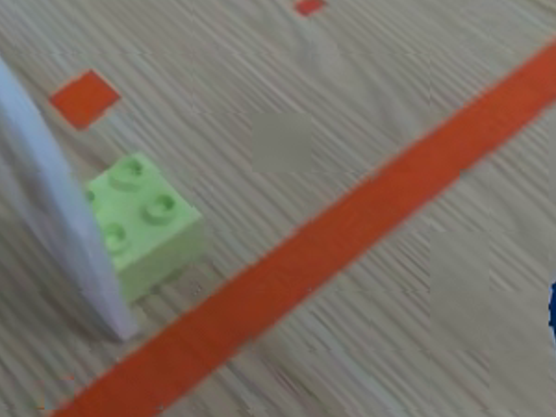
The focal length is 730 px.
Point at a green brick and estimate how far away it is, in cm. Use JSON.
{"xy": [143, 215], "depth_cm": 20.8}
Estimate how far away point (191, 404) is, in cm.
20.1
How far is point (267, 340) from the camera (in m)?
0.210
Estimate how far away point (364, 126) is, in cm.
24.7
